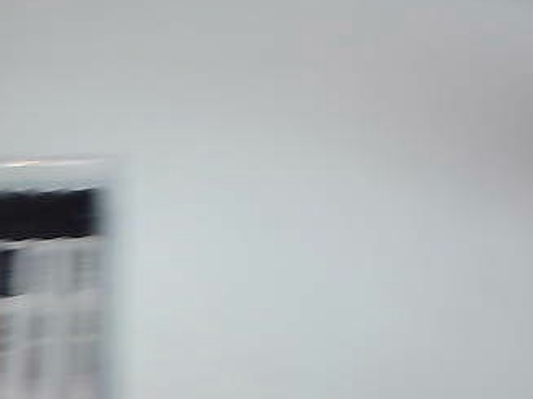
Measured from the camera, the spot at pixel <163, 70> is 48.6 cm away.
Of the spot at pixel <22, 313> and the spot at pixel <359, 285>, the more remote from the camera is the spot at pixel <359, 285>.
The spot at pixel <275, 396> sits 37.8 cm from the camera.
Measured from the camera, the spot at pixel <397, 145> is 48.6 cm away.
The spot at pixel <22, 313> and the spot at pixel <13, 80> are 17.2 cm apart.
The estimated depth of the spot at pixel <300, 243> from the camera is 43.2 cm.
Taking depth into account, the spot at pixel <275, 396> and the spot at pixel <397, 145> are 18.9 cm apart.
